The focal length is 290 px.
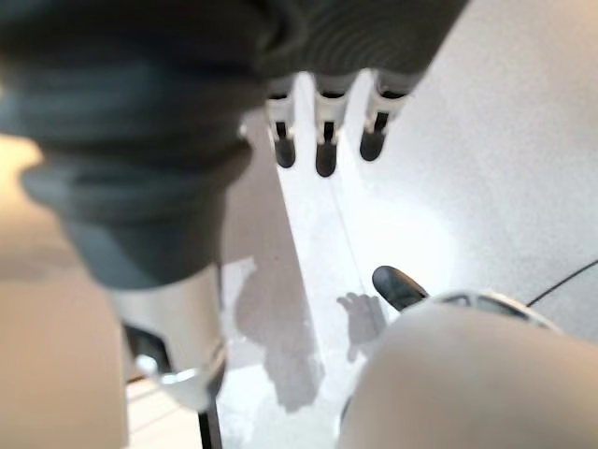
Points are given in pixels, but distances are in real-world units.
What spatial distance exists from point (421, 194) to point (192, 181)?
24.80 inches

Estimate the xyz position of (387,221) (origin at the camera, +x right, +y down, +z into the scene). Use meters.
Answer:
(0.213, -0.037, 0.614)

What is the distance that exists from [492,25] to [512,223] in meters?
0.45

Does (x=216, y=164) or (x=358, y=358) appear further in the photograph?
(x=358, y=358)

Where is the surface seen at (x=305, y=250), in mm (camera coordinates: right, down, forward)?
(44, 25, 635)

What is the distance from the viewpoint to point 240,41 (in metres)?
0.07

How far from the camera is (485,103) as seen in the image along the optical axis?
24.42 inches

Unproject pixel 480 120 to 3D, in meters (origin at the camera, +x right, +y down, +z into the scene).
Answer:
(0.408, -0.247, 0.616)

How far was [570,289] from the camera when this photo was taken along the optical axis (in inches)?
21.00

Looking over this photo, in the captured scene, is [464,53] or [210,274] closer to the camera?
[210,274]

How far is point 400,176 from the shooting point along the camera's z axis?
2.051 feet

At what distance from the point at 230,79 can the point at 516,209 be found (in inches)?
27.06

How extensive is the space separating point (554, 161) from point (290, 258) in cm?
55.6

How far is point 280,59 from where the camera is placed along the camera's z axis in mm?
89

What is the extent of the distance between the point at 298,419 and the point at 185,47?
2.102 ft

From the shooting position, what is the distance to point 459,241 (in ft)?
1.91

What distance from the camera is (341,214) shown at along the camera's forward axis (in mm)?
634

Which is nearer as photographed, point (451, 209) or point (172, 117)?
point (172, 117)

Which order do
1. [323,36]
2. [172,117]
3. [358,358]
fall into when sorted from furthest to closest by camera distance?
1. [358,358]
2. [323,36]
3. [172,117]

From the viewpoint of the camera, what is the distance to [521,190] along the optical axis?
579mm

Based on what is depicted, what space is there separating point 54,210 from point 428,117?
72.2cm

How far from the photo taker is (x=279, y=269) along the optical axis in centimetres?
63.8

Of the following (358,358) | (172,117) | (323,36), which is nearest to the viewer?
(172,117)
